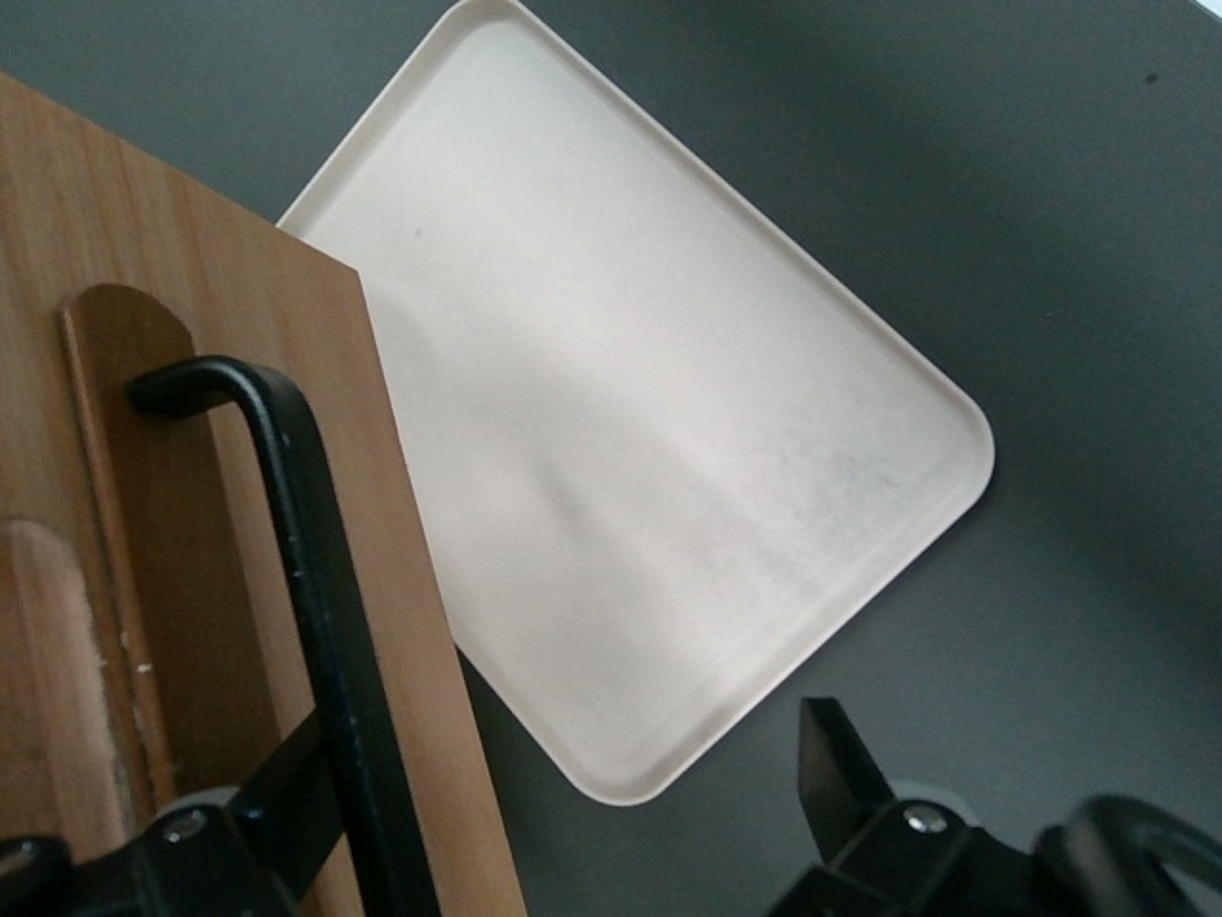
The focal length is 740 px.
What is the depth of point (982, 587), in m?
0.34
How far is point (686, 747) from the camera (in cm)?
37.1
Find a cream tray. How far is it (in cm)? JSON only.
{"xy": [671, 478], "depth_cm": 37.7}
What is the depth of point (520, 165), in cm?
40.5
